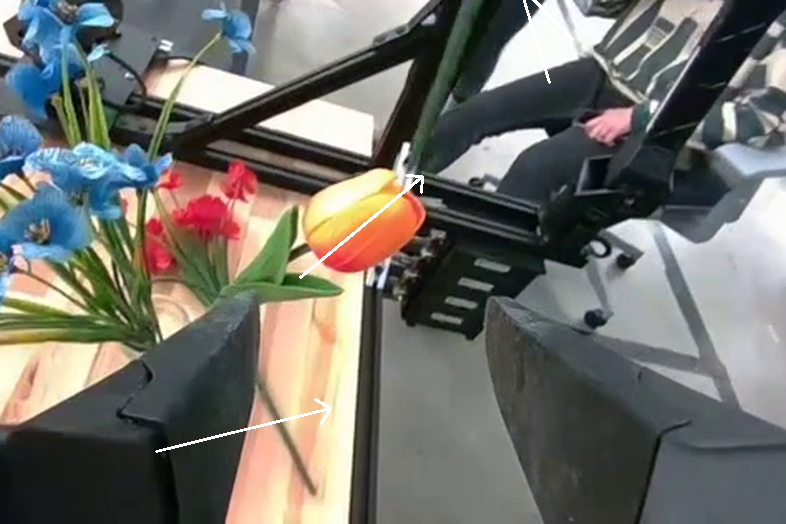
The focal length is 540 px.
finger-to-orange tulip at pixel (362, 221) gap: 89 millimeters.
